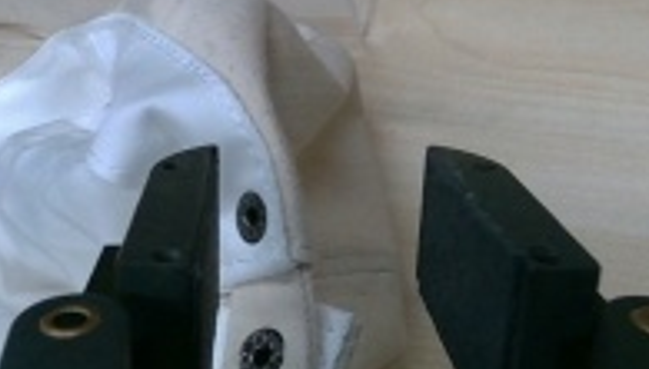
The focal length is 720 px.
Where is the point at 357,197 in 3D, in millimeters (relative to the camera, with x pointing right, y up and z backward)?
(9, -4, -200)

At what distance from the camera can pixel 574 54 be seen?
22.2cm

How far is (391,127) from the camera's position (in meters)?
0.228

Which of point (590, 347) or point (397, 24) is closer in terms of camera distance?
point (590, 347)

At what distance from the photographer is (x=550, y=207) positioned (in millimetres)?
207

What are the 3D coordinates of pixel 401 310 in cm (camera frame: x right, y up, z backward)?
(2.0, -3.4, -19.8)

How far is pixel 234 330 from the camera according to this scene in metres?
0.125

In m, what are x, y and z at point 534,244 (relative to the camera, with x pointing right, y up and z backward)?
(0.022, -0.006, -0.080)

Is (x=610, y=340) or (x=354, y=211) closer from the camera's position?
(x=610, y=340)

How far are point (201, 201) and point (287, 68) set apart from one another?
7.8 centimetres

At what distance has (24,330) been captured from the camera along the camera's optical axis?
0.067 meters

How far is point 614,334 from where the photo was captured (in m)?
0.074

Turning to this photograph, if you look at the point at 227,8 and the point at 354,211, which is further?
the point at 354,211

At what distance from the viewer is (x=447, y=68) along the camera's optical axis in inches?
9.07

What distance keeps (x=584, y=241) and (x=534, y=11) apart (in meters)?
0.075

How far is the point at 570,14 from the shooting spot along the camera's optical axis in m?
0.227

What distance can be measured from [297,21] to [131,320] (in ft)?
0.582

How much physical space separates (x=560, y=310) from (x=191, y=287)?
0.038 meters

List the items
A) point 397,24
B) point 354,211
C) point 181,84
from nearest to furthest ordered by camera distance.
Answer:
point 181,84 → point 354,211 → point 397,24

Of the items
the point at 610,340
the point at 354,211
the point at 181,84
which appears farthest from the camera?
the point at 354,211

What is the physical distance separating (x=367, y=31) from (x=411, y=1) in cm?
1.8

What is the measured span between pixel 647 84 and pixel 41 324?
0.192 meters

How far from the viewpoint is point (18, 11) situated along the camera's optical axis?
207 mm
